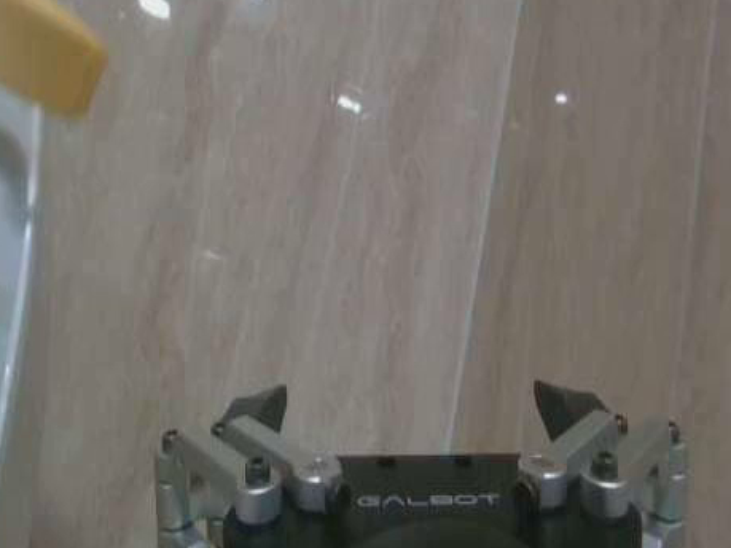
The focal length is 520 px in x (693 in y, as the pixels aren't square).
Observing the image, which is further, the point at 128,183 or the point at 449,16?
the point at 449,16

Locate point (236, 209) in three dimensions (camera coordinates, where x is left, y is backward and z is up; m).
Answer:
(0.144, -0.582, 0.055)

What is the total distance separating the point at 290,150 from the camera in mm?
599

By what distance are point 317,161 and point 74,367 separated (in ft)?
0.990

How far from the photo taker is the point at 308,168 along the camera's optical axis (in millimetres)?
604

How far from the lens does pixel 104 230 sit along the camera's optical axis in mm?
548

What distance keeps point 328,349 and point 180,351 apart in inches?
6.31

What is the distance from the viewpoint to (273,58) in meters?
0.598

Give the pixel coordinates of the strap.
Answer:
[15,10]

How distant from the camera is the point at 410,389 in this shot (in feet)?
2.051

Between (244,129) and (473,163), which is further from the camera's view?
(473,163)

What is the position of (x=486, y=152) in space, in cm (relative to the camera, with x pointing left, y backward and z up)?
(-16.0, -66.6, 12.1)

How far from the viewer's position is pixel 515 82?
666 mm

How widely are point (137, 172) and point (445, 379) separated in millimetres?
394

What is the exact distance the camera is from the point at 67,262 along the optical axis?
534 mm

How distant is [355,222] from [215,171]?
165 mm

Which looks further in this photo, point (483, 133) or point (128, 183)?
point (483, 133)

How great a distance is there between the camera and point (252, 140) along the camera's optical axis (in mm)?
589
